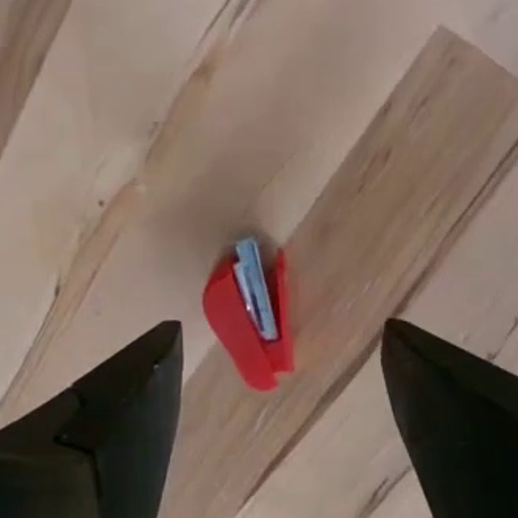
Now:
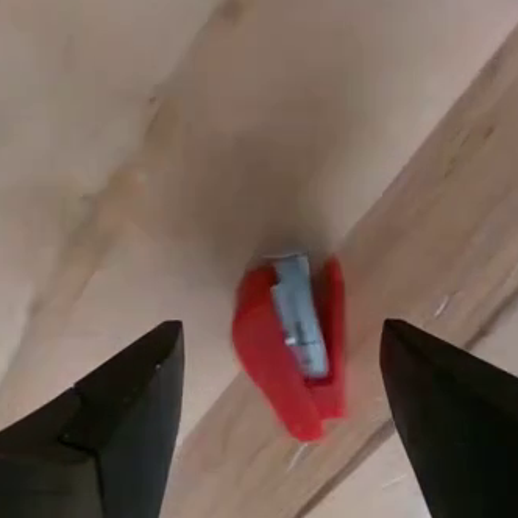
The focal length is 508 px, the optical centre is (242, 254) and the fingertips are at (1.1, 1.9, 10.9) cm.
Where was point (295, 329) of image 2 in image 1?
[251, 299]
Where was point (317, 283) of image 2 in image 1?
[269, 264]
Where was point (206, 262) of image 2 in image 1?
[188, 251]
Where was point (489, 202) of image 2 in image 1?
[394, 205]
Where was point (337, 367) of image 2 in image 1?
[285, 330]
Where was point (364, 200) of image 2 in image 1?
[303, 204]
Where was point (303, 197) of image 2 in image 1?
[259, 202]
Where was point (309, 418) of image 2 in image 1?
[264, 372]
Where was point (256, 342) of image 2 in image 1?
[221, 309]
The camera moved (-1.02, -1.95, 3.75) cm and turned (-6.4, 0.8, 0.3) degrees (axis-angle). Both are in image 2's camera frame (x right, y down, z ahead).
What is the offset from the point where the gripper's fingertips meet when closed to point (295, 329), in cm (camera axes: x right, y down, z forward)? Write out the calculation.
Same point in image 1: (251, 299)
Lens distortion: small
With the camera's turn undone = (251, 299) rotated by (6.4, -0.8, -0.3) degrees = (244, 242)
Shift in y = 242 - 329 = -87 px
Pixels from centre = 242 - 254 = -12 px
Depth = (focal length · move down - pixels from centre · move ahead) / shift = (508 · (-1.95) - (-12) · 3.75) / (-87) = (-990.6 - (-45)) / (-87) = -945.6 / (-87) = 10.9 cm
Right of the camera = (x - centre x) · depth / focal length = (295 - 242) · 10.9 / 508 = 1.1 cm
Down from the camera = (y - centre y) · depth / focal length = (329 - 254) · 10.9 / 508 = 1.6 cm
From the fingertips = (right, down, depth) - fingertips = (1.1, 1.6, 10.9) - (1.1, 1.9, 10.9) = (0.0, -0.3, 0.0) cm
Between the fingers? yes
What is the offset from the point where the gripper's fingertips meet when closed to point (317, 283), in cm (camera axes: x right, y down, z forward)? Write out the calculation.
Same point in image 1: (269, 264)
Lens distortion: small
With the camera's turn undone = (269, 264) rotated by (6.4, -0.8, -0.3) degrees = (262, 207)
Shift in y = 207 - 283 = -76 px
Pixels from centre = 207 - 254 = -47 px
Depth = (focal length · move down - pixels from centre · move ahead) / shift = (508 · (-1.95) - (-47) · 3.75) / (-76) = (-990.6 - (-176.25)) / (-76) = -814.35 / (-76) = 10.7 cm
Right of the camera = (x - centre x) · depth / focal length = (317 - 242) · 10.7 / 508 = 1.6 cm
Down from the camera = (y - centre y) · depth / focal length = (283 - 254) · 10.7 / 508 = 0.6 cm
From the fingertips = (right, down, depth) - fingertips = (1.6, 0.6, 10.7) - (1.1, 1.9, 10.9) = (0.5, -1.3, -0.2) cm
Between the fingers? maybe
